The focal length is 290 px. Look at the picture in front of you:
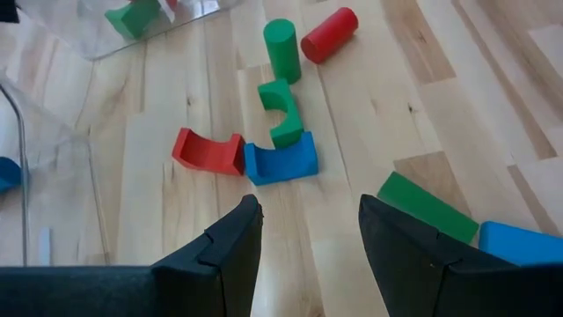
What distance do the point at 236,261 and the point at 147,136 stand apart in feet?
0.915

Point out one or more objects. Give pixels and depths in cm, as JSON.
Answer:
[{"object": "red arch", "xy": [208, 151], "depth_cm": 27.5}, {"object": "green arch", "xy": [292, 113], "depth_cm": 25.8}, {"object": "green cylinder", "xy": [281, 48], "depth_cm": 26.1}, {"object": "blue arch", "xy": [281, 158], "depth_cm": 26.1}, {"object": "red cylinder", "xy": [330, 35], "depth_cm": 29.7}]

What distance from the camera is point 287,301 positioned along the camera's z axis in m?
0.223

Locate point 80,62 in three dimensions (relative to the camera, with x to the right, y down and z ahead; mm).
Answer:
(-266, -130, 368)

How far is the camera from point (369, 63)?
0.997 feet

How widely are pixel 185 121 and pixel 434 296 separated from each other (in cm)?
29.0

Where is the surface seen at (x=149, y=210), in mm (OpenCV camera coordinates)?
(-129, 46, 270)

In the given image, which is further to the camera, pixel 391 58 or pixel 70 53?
pixel 70 53

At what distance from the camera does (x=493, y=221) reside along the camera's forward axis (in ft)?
0.701

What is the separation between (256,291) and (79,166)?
0.757 ft

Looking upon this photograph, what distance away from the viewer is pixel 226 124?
298 millimetres

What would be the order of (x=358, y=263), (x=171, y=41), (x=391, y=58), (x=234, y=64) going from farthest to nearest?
(x=171, y=41)
(x=234, y=64)
(x=391, y=58)
(x=358, y=263)

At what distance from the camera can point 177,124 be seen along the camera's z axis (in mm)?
306

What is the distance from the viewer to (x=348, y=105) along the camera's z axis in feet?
0.940

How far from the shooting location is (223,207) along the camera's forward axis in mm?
262

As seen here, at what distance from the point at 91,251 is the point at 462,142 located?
13.93 inches

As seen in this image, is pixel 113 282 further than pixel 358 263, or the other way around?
pixel 358 263

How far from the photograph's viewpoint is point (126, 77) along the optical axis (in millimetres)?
345
